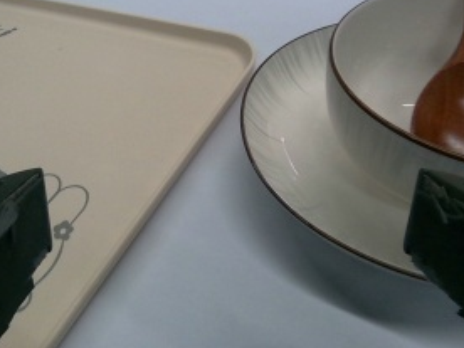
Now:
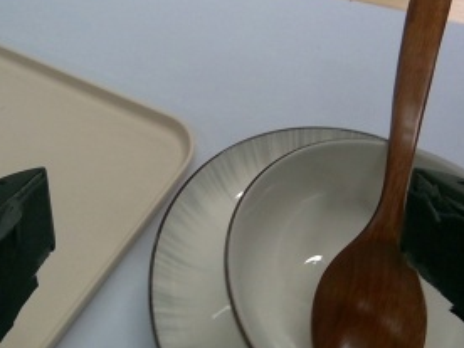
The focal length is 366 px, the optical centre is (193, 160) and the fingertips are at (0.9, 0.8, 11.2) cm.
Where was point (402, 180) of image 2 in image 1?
out of view
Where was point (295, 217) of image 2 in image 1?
[373, 80]
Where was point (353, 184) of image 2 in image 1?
[425, 42]
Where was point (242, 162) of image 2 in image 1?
[306, 52]
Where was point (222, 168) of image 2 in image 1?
[289, 58]
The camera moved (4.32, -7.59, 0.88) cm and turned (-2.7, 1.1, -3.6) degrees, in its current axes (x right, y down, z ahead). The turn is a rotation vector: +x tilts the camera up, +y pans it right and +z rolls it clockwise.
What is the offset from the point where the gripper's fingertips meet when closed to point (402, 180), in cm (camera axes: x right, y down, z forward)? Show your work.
In image 1: out of view, so can't triangulate
Depth ~ 15.1 cm
Right of the camera = (x - centre x) * depth / focal length = (402 - 193) * 15.1 / 366 = 8.6 cm
Down from the camera = (y - centre y) * depth / focal length = (180 - 160) * 15.1 / 366 = 0.8 cm
Offset = (right, down, depth) - fingertips = (8.6, 0.8, 15.1) - (0.9, 0.8, 11.2) = (7.7, 0.0, 3.9) cm
If I closed now, would that point be between the fingertips? no
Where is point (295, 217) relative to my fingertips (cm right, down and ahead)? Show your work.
In image 1: (373, 80)
Lens distortion: small
Without the rotation = (373, 80) rotated by (2.7, -1.1, 3.6) degrees = (371, 74)
Disparity in y = 74 - 217 = -143 px
Pixels from centre = 74 - 160 = -86 px
Depth = (focal length * move down - pixels from centre * move ahead) / disparity = (366 * (-7.59) - (-86) * 0.88) / (-143) = (-2777.94 - (-75.68)) / (-143) = -2702.26 / (-143) = 18.9 cm
Right of the camera = (x - centre x) * depth / focal length = (295 - 193) * 18.9 / 366 = 5.3 cm
Down from the camera = (y - centre y) * depth / focal length = (217 - 160) * 18.9 / 366 = 2.9 cm
Offset = (right, down, depth) - fingertips = (5.3, 2.9, 18.9) - (0.9, 0.8, 11.2) = (4.4, 2.1, 7.7) cm
If I closed now, would that point be between the fingertips? no
